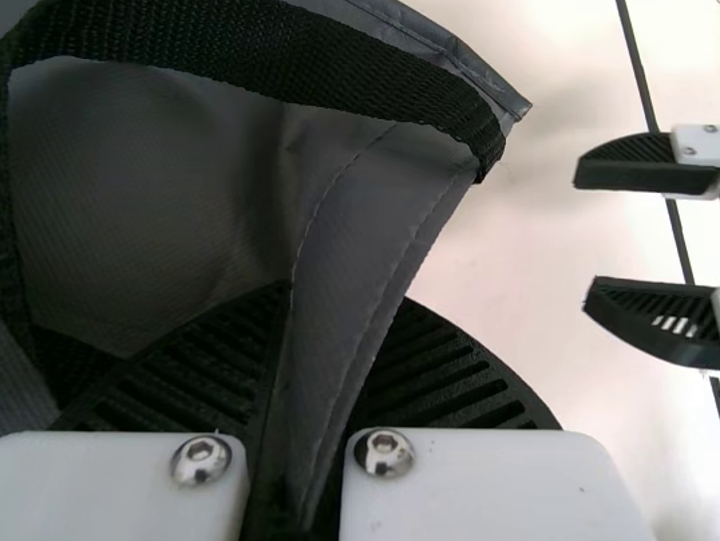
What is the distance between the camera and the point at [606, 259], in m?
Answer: 0.468 m
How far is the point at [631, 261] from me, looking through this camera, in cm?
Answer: 48.5 cm
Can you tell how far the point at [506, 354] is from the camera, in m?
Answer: 0.398 m
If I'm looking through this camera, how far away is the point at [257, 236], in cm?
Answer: 27.6 cm
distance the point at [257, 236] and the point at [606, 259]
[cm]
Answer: 33.7 cm
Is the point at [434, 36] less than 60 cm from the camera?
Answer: yes
